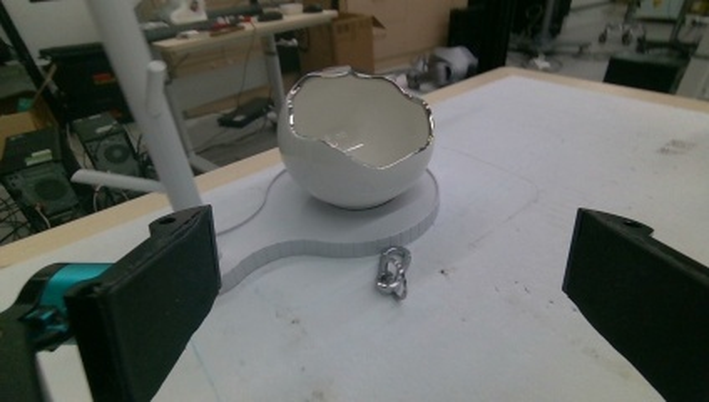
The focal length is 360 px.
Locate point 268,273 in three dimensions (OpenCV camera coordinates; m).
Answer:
(-0.066, 0.058, 0.283)

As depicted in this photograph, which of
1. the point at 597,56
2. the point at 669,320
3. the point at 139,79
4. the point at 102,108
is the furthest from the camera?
the point at 597,56

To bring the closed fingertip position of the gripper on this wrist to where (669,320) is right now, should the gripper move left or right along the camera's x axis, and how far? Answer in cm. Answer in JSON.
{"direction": "right", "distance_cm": 4.4}

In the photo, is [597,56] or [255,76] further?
[597,56]

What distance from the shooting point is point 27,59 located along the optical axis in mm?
2117

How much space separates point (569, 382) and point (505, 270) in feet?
0.29

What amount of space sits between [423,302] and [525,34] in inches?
153.75

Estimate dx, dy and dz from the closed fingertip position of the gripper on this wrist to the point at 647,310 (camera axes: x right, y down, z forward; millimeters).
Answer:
(44, 14, -46)

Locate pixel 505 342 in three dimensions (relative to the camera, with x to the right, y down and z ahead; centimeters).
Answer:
(9.4, 8.8, 22.2)

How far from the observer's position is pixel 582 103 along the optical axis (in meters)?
0.56

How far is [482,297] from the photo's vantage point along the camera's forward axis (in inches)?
9.95

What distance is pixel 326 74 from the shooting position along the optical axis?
1.048 ft

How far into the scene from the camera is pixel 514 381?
0.20m

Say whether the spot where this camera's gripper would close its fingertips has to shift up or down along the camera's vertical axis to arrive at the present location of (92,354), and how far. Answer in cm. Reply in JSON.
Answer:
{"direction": "down", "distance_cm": 1.6}

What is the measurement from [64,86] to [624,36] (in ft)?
14.65

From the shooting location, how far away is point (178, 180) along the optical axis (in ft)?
0.77

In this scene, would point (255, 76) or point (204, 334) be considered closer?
point (204, 334)

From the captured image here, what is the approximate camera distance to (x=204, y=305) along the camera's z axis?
0.08 meters

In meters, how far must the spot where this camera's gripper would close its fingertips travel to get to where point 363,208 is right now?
0.20

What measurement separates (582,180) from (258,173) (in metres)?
0.35

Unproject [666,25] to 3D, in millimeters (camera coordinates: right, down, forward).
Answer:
(3122, -1731, 3583)

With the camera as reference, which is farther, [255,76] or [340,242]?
[255,76]

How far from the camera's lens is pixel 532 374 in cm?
20.4

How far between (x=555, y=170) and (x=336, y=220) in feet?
0.83

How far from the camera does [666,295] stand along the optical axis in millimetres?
63

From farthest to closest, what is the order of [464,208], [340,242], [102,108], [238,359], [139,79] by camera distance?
[102,108] → [464,208] → [340,242] → [238,359] → [139,79]

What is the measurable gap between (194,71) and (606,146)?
2119 mm
